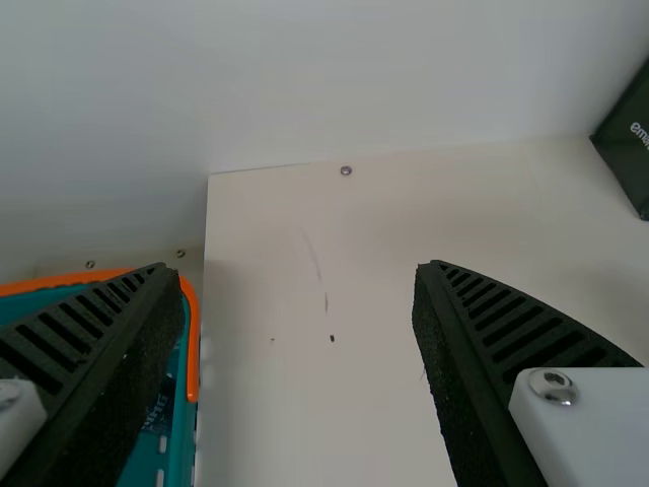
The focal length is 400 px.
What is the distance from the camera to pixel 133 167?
46.9cm

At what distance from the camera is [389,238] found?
43.8 centimetres

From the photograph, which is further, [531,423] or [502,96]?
[502,96]

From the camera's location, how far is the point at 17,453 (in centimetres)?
6.0

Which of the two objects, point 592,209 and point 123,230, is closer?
point 592,209

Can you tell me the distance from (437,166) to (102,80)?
1.225ft

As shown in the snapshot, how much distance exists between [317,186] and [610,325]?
33.6 centimetres

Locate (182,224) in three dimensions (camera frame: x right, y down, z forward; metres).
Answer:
(-0.206, -0.018, 0.570)

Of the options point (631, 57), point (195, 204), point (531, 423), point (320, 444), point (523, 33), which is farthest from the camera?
point (195, 204)

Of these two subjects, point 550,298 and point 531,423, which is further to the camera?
point 550,298

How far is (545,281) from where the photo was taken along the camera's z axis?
1.331ft

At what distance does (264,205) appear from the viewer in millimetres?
468

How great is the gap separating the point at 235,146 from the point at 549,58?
0.350 metres

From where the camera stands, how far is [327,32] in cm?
35.9

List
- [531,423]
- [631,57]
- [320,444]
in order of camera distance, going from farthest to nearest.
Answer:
[631,57] → [320,444] → [531,423]

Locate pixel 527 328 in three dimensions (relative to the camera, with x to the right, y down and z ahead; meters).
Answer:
(0.044, 0.020, 0.085)

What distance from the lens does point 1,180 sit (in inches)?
18.15

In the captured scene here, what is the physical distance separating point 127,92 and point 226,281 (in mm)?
212

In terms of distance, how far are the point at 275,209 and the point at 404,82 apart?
198 mm

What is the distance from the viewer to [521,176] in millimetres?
475

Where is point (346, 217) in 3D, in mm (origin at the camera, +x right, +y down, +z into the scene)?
(25, -23, 454)

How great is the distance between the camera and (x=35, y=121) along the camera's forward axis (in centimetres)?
40.1

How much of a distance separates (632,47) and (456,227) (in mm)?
253
